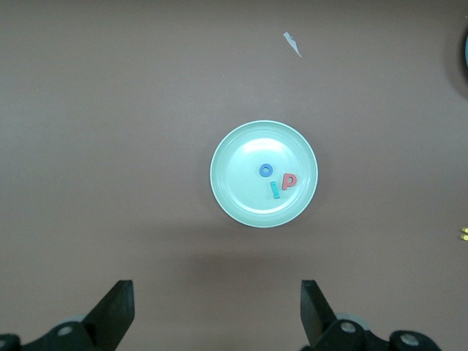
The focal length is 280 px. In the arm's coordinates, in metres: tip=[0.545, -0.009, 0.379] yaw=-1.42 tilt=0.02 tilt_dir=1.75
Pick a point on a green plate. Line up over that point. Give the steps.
Green plate: at (241, 146)
Going straight down, the gripper lands at: (236, 193)
Error right in the image ~ 0.013 m
Error up in the image ~ 0.089 m
Image right, in the arm's axes = (cos(yaw), sin(yaw)) = (cos(-1.42), sin(-1.42)) = (0.150, -0.989)
Image up, in the arm's axes = (-sin(yaw), cos(yaw)) = (0.989, 0.150)
Move = error right * image right + error up * image up = 0.013 * (0.150, -0.989) + 0.089 * (0.989, 0.150) = (0.090, 0.000) m
New position = tip + move = (0.545, -0.009) + (0.090, 0.000) = (0.635, -0.009) m
Distance to move = sqrt(0.090**2 + 0.000**2) = 0.090 m
Already lined up (within 0.02 m)? 0.090 >= 0.02, so no
